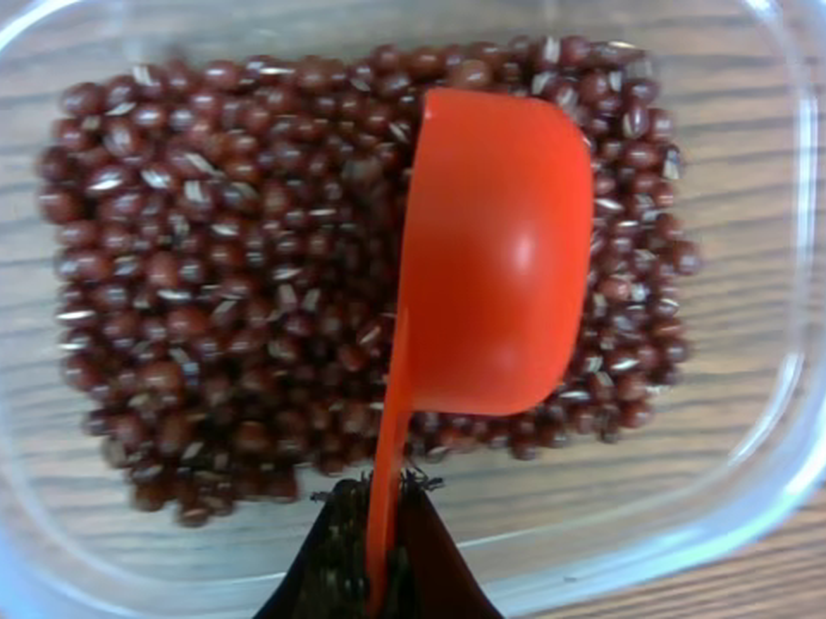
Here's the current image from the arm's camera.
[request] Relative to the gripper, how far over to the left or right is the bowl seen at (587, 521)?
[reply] right by 6.4 centimeters
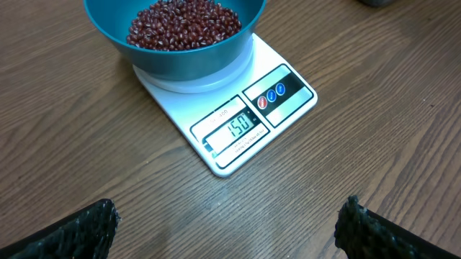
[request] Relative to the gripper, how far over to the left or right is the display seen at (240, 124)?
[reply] right by 1.1 centimeters
